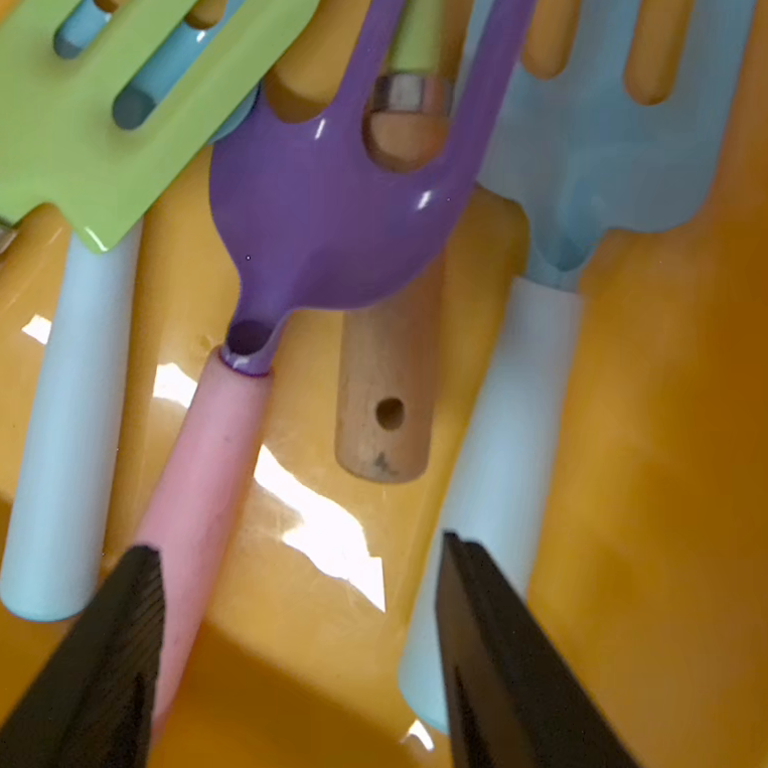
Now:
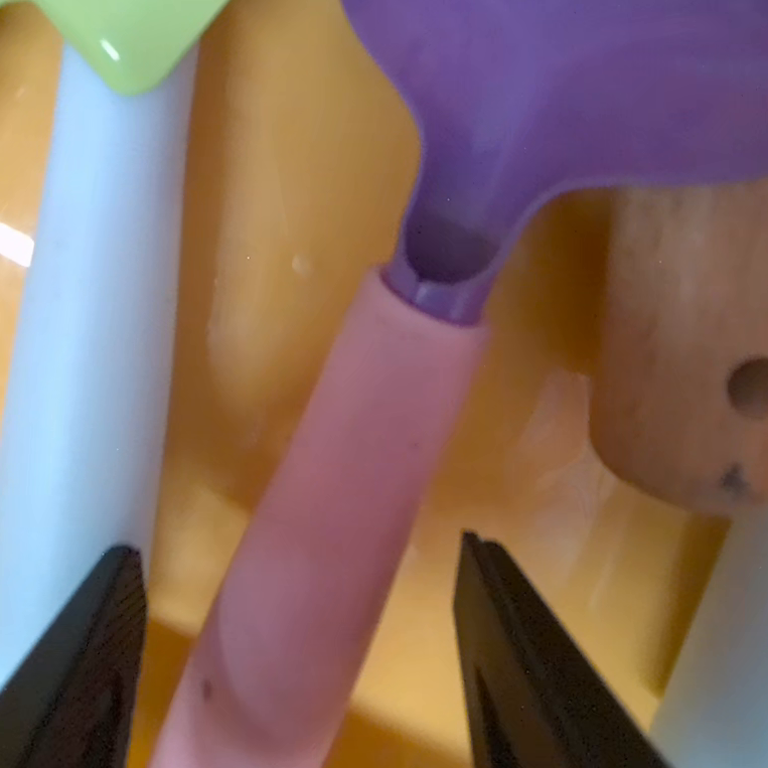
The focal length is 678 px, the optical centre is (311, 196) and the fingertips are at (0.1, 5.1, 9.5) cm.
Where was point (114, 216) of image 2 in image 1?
[88, 315]
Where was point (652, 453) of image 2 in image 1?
[346, 448]
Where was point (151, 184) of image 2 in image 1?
[107, 299]
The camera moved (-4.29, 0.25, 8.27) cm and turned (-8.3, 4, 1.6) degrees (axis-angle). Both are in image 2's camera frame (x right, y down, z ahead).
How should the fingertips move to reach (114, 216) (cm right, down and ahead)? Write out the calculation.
Match in image 1: (88, 315)
Lens distortion: small
Without the rotation = (88, 315) rotated by (8.3, -4, -1.6) degrees = (40, 224)
Disparity in x = 40 - 114 = -74 px
Pixels from centre = 40 - 311 = -271 px
Depth = (focal length * move right - pixels from centre * move ahead) / disparity = (678 * (-4.29) - (-271) * 8.27) / (-74) = (-2908.62 - (-2241.17)) / (-74) = -667.45 / (-74) = 9.0 cm
Right of the camera = (x - centre x) * depth / focal length = (114 - 311) * 9.0 / 678 = -2.6 cm
Down from the camera = (y - centre y) * depth / focal length = (216 - 196) * 9.0 / 678 = 0.3 cm
From the fingertips = (right, down, depth) - fingertips = (-2.6, 0.3, 9.0) - (0.1, 5.1, 9.5) = (-2.7, -4.8, -0.5) cm
Would the fingertips close on that exact spot? no
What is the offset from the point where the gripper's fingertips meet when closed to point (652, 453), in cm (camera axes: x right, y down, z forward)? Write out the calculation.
Match in image 1: (346, 448)
Lens distortion: small
Without the rotation = (346, 448) rotated by (8.3, -4, -1.6) degrees = (303, 341)
Disparity in x = 303 - 652 = -349 px
Pixels from centre = 303 - 311 = -8 px
Depth = (focal length * move right - pixels from centre * move ahead) / disparity = (678 * (-4.29) - (-8) * 8.27) / (-349) = (-2908.62 - (-66.16)) / (-349) = -2842.46 / (-349) = 8.1 cm
Right of the camera ~ 4.1 cm
Down from the camera ~ 2.9 cm
From the fingertips = (right, down, depth) - fingertips = (4.1, 2.9, 8.1) - (0.1, 5.1, 9.5) = (4.0, -2.2, -1.4) cm
Would the fingertips close on that exact spot? no
